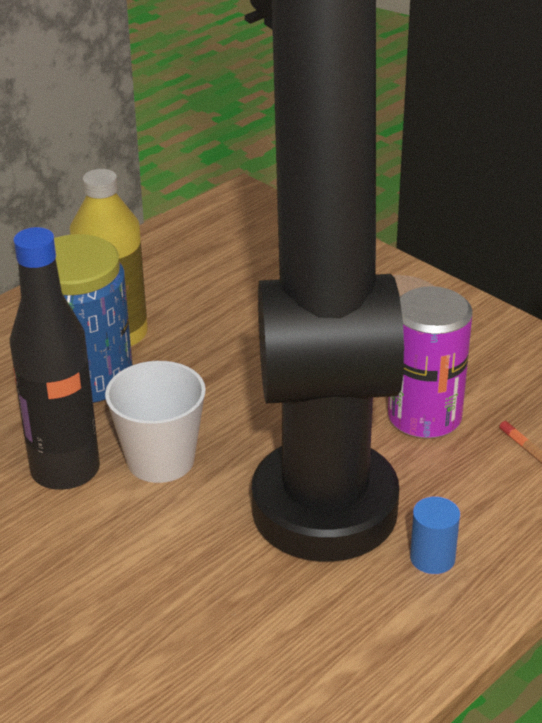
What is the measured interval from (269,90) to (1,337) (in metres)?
2.127

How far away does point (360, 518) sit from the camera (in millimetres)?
1060

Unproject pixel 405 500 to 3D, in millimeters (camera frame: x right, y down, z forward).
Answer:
(112, 115, 1127)

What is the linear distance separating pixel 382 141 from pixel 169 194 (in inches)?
20.82

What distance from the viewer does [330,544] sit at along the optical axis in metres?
1.055

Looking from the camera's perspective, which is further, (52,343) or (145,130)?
(145,130)

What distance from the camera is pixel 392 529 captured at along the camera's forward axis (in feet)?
3.574

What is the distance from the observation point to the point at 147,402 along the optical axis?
116.9 centimetres

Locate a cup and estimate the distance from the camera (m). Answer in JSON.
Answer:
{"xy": [157, 401], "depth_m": 1.171}

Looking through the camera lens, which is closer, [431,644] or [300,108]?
[300,108]

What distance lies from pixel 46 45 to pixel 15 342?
589mm

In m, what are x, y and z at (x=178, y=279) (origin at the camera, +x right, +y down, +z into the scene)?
(-0.095, -0.084, 1.390)

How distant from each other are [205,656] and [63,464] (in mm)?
222

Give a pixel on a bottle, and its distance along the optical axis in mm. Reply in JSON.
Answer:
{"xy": [51, 371], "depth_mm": 1064}

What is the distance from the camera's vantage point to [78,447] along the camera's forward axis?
3.676ft

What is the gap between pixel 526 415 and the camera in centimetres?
121.2

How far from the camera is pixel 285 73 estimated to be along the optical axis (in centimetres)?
91.0

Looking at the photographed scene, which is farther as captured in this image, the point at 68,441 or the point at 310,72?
the point at 68,441

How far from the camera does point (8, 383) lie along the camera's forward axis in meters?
1.256
